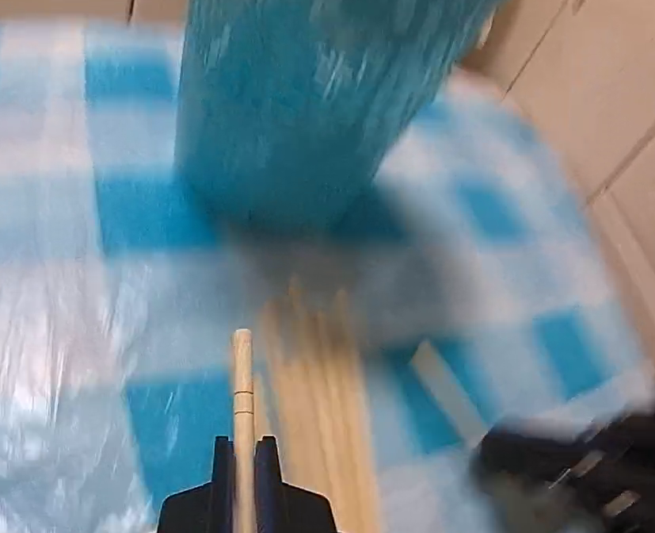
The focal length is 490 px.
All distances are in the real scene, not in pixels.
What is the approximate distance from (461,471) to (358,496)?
0.185 feet

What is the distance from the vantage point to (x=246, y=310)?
20.7 centimetres

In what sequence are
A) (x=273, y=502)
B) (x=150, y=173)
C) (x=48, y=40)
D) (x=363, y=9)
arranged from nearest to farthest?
1. (x=273, y=502)
2. (x=363, y=9)
3. (x=150, y=173)
4. (x=48, y=40)

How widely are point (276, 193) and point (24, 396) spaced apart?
135 mm

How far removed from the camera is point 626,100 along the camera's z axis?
0.74 metres

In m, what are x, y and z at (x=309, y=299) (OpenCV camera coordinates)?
(-0.008, 0.015, 0.226)

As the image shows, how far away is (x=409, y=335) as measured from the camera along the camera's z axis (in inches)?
9.34

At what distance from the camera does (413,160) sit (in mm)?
335

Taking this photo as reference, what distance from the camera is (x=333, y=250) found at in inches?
9.88

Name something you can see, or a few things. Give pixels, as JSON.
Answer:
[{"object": "thin wooden stick", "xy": [243, 385]}]

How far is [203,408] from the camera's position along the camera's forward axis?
17.3cm

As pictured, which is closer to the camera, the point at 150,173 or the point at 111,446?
the point at 111,446

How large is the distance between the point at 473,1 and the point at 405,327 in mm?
153

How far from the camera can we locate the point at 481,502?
7.71 inches

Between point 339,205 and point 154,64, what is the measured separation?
0.17 m

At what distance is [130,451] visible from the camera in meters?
0.15

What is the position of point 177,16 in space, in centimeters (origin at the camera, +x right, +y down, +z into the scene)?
(-31.9, -59.4, 99.5)

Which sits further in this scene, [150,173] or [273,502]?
[150,173]
